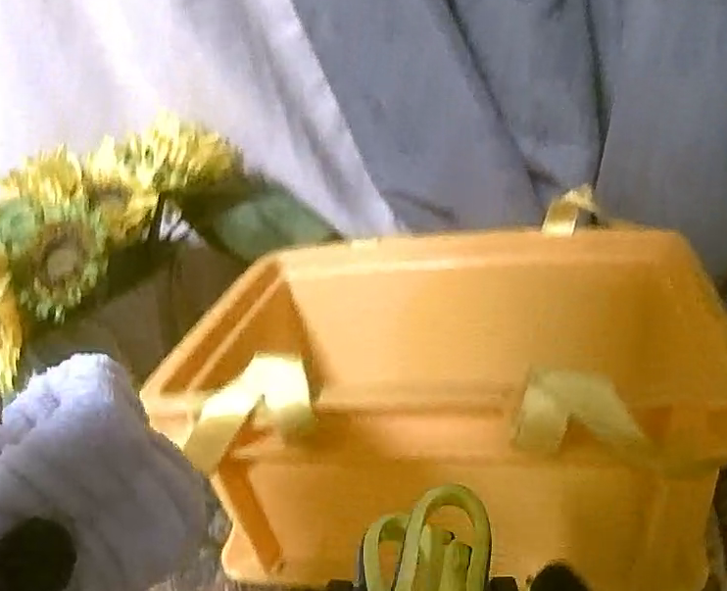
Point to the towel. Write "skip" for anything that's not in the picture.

(78, 490)

